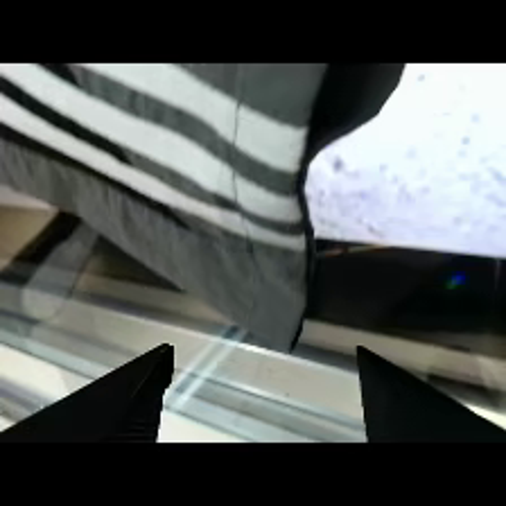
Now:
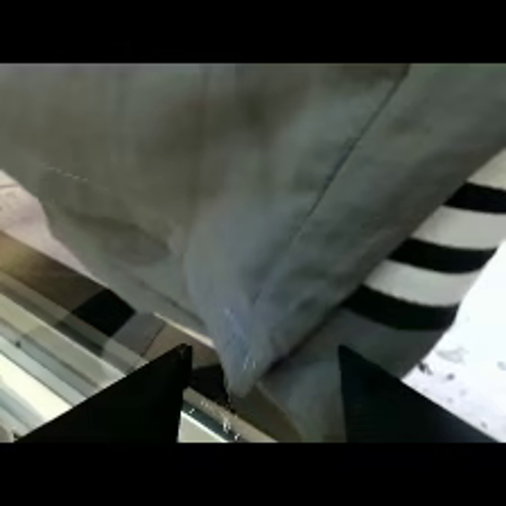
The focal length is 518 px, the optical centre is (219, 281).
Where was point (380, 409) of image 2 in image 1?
on the gripper
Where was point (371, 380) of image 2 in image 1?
on the gripper
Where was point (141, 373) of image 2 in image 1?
on the gripper
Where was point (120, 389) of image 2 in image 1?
on the gripper
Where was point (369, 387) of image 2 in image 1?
on the gripper
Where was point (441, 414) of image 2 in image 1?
on the gripper
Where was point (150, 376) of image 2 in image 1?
on the gripper
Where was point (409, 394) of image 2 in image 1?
on the gripper
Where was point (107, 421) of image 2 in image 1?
on the gripper
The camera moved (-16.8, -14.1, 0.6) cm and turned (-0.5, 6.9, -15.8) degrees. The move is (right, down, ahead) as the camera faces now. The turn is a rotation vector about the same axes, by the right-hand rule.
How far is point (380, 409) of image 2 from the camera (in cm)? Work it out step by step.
In image 1: it moves with the camera, so can't triangulate
Depth by eye ~ 12.4 cm
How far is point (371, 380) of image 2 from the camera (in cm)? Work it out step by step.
In image 1: it moves with the camera, so can't triangulate
Depth by eye ~ 13.5 cm
